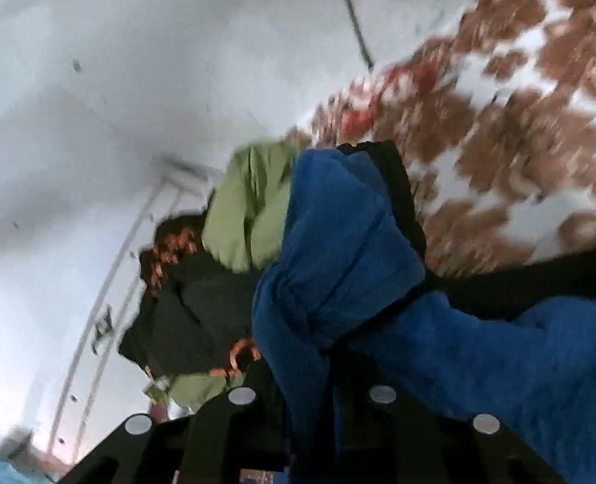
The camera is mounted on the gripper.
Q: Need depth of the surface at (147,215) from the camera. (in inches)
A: 40.6
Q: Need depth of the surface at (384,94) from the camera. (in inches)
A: 23.8
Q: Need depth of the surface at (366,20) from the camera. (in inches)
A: 22.3
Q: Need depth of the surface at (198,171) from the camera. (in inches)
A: 45.3
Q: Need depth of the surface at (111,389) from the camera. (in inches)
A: 31.8
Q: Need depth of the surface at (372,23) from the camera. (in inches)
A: 22.4
